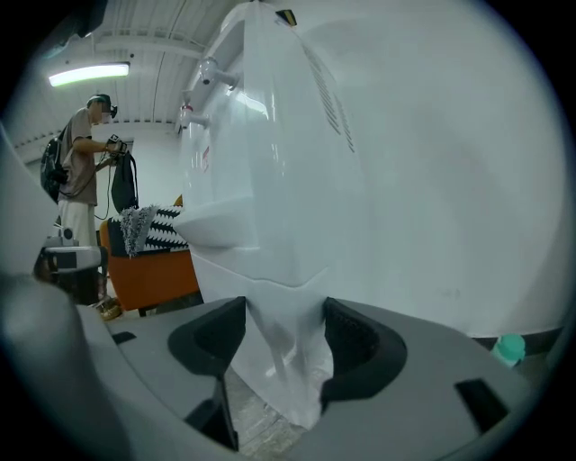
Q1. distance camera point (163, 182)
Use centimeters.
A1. 189.3 cm.

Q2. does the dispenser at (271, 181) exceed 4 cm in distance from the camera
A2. Yep.

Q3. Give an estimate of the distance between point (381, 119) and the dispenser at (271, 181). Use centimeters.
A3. 35.5 cm.

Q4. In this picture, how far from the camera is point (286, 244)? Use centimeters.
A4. 7.1 cm.

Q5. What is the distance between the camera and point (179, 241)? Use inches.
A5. 18.4 in.

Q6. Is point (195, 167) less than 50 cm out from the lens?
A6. Yep.

